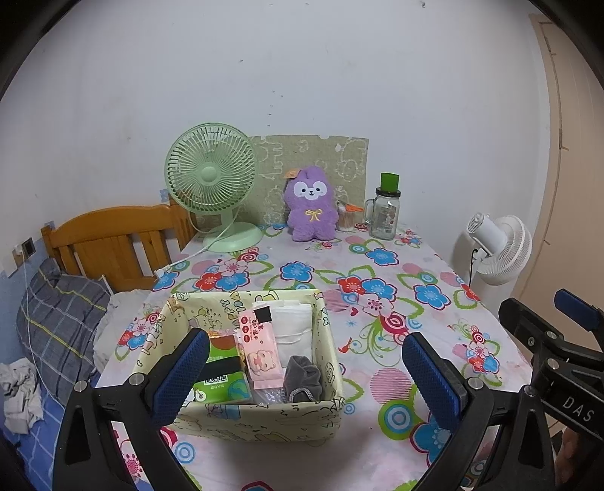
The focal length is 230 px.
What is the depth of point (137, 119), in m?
0.509
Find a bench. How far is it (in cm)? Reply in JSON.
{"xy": [378, 446], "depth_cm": 18.9}
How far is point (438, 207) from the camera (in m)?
0.756
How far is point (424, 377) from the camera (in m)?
0.079
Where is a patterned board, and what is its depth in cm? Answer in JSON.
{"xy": [340, 159], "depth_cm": 66.2}
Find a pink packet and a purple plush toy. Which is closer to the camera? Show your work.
Pink packet: at (261, 351), depth ≈ 23.7 cm
Purple plush toy: at (312, 206), depth ≈ 60.8 cm
Comparison: 23.7 < 60.8
Answer: pink packet
